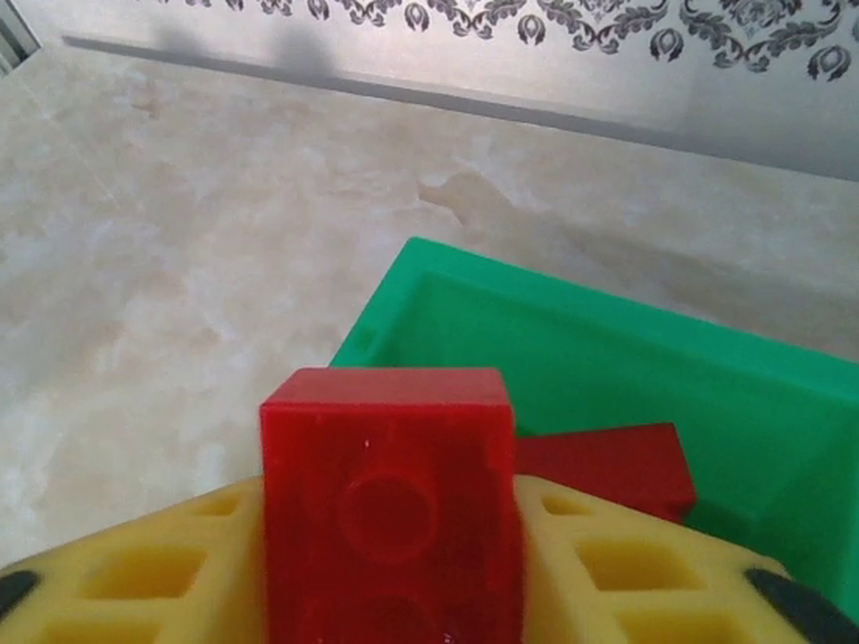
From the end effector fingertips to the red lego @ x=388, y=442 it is 23 mm.
